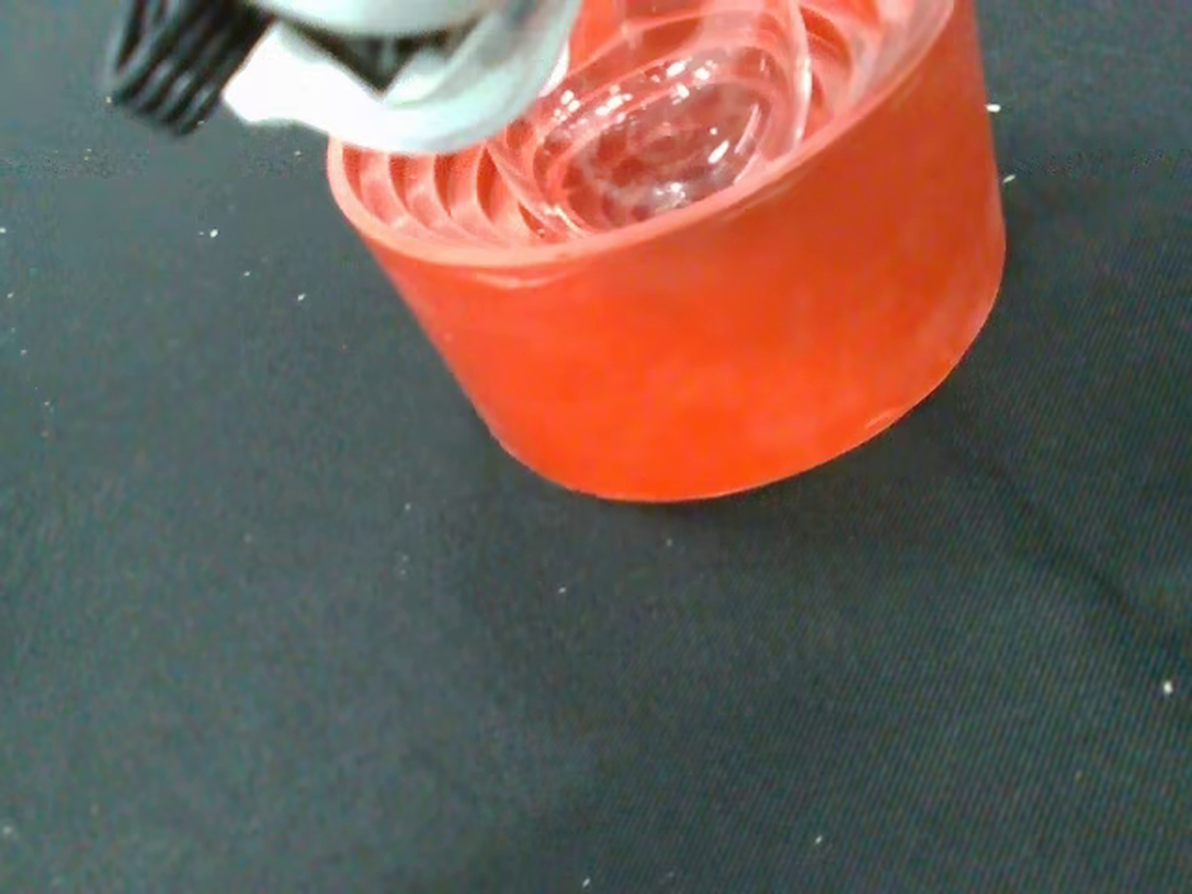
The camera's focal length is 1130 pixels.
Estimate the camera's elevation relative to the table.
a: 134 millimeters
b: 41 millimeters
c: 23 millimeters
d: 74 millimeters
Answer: a
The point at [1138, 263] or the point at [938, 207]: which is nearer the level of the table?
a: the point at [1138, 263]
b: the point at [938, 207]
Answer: a
